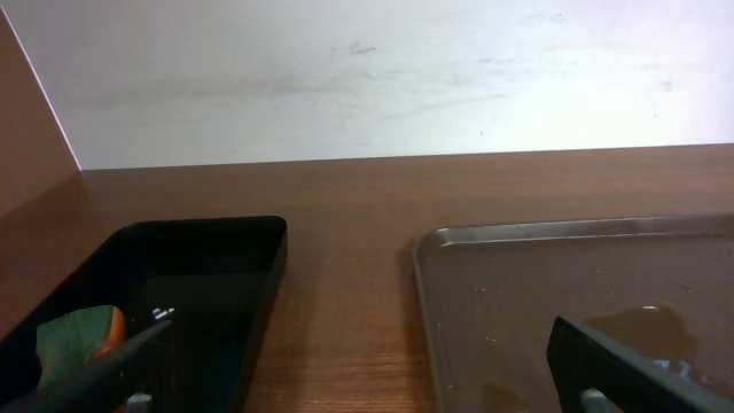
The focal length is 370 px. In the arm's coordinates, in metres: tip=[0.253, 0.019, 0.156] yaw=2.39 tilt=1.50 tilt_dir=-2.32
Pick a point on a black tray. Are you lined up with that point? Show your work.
Black tray: pixel (195, 265)
Where the gripper would land if it went straight down: below the picture
Gap right in the picture ≈ -0.195 m
Gap up in the picture ≈ 0.250 m
Picture right, in the arm's axes = (cos(yaw), sin(yaw)) = (cos(2.39), sin(2.39)) = (-0.731, 0.683)
Picture up, in the arm's axes = (-sin(yaw), cos(yaw)) = (-0.683, -0.731)
Move = gap right · picture right + gap up · picture up = -0.195 · (-0.731, 0.683) + 0.250 · (-0.683, -0.731) = (-0.028, -0.316) m
Target = tip + move = (0.253, 0.019) + (-0.028, -0.316) = (0.225, -0.297) m
Distance to move = √((-0.028)² + (-0.316)²) = 0.317 m
Lined up (within 0.02 m)? 0.317 ≥ 0.02, so no
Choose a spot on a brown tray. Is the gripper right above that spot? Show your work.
Brown tray: pixel (633, 275)
Where the gripper would land if it went straight down: below the picture
Gap right in the picture ≈ 0.243 m
Gap up in the picture ≈ 0.205 m
Picture right, in the arm's axes = (cos(yaw), sin(yaw)) = (cos(2.39), sin(2.39)) = (-0.731, 0.683)
Picture up, in the arm's axes = (-sin(yaw), cos(yaw)) = (-0.683, -0.731)
Move = gap right · picture right + gap up · picture up = 0.243 · (-0.731, 0.683) + 0.205 · (-0.683, -0.731) = (-0.318, 0.016) m
Target = tip + move = (0.253, 0.019) + (-0.318, 0.016) = (-0.065, 0.035) m
Distance to move = √((-0.318)² + 0.016²) = 0.318 m
Lined up (within 0.02 m)? 0.318 ≥ 0.02, so no
